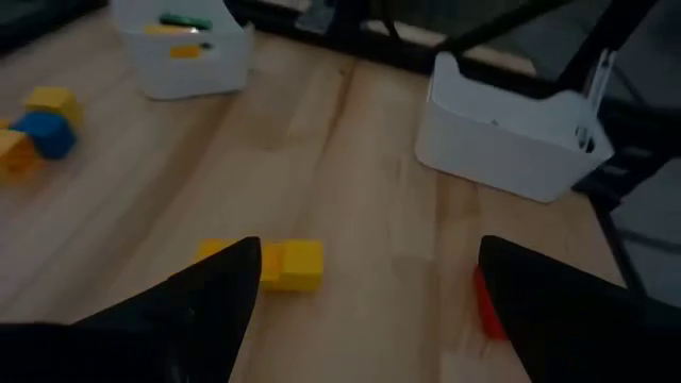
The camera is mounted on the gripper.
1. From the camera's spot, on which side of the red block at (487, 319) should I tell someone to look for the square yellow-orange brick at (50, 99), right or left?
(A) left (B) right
A
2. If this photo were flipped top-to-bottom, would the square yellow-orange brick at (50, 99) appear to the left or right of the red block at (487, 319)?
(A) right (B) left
B
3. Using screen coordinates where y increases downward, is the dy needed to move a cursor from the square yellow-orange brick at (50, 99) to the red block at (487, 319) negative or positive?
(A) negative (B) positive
B
